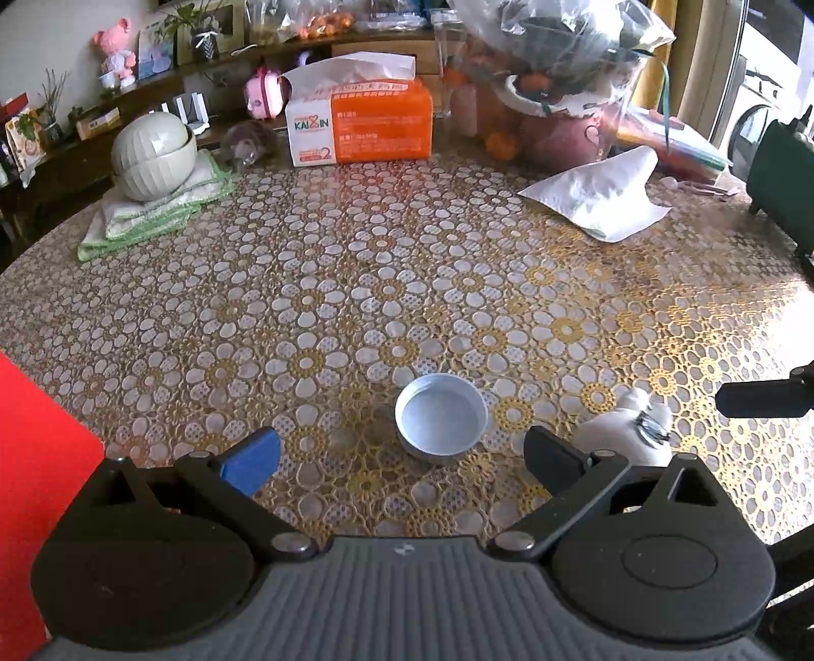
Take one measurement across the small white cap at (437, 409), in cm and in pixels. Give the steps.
Real size ≈ 3.9 cm
Edges: (422, 376), (458, 455)
Size in the image = sqrt((458 - 422)^2 + (455 - 376)^2) = 87 px
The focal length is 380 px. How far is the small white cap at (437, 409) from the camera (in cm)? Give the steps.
Depth = focal length * real size / size in the image = 380 * 3.9 / 87 = 17.0 cm
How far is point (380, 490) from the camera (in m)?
0.154
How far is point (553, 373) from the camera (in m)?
0.189
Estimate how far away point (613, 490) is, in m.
0.075
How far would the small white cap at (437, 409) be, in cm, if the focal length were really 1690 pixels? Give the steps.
Depth = focal length * real size / size in the image = 1690 * 3.9 / 87 = 75.8 cm
